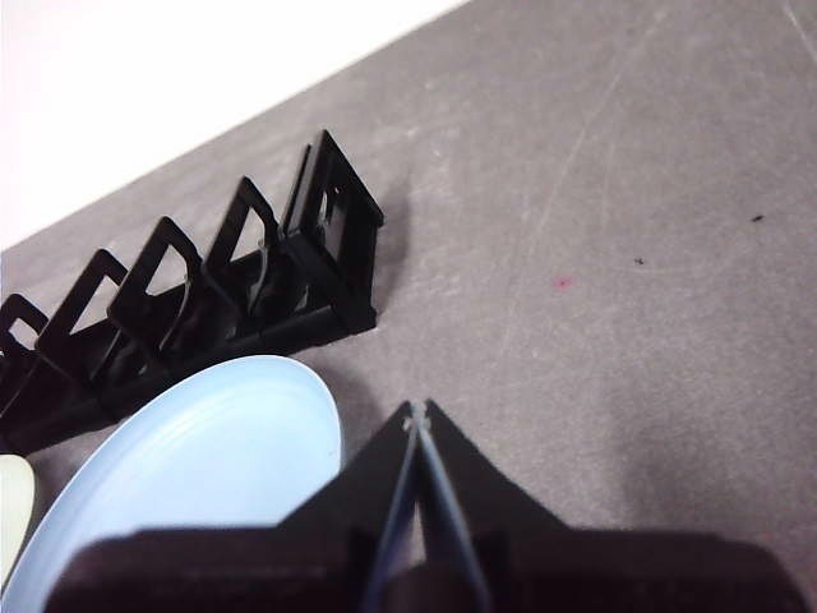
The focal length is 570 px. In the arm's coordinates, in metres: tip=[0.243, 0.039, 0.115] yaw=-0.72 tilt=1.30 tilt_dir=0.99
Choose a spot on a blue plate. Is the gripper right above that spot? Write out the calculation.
Blue plate: at (220, 450)
Going straight down, the gripper lands at: (551, 604)
Error right in the image ≈ -0.162 m
Error up in the image ≈ 0.105 m
Image right, in the arm's axes = (cos(yaw), sin(yaw)) = (cos(-0.72), sin(-0.72)) = (0.752, -0.659)
Image up, in the arm's axes = (-sin(yaw), cos(yaw)) = (0.659, 0.752)
Move = error right × image right + error up × image up = -0.162 × (0.752, -0.659) + 0.105 × (0.659, 0.752) = (-0.053, 0.186) m
Goal = tip + move = (0.243, 0.039) + (-0.053, 0.186) = (0.190, 0.225) m
Distance to move = √((-0.053)² + 0.186²) = 0.193 m
Lined up (within 0.02 m)? 0.193 ≥ 0.02, so no
